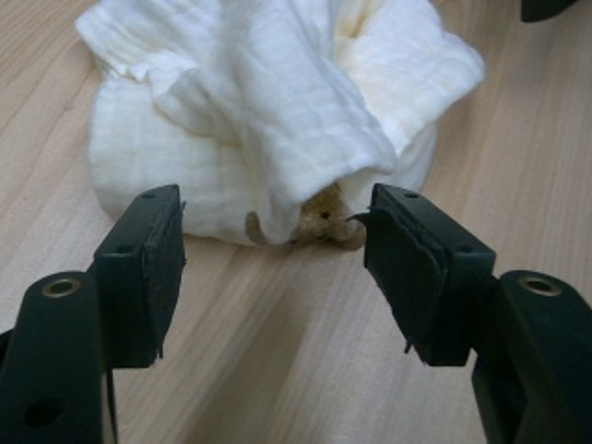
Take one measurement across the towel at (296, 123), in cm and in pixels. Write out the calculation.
True span ≈ 10.4 cm
Opposite edges: (91, 123), (433, 123)
Span in the image = 433 − 91 = 342 px
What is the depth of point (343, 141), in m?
0.089
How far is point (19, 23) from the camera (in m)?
0.168
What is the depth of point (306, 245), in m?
0.138
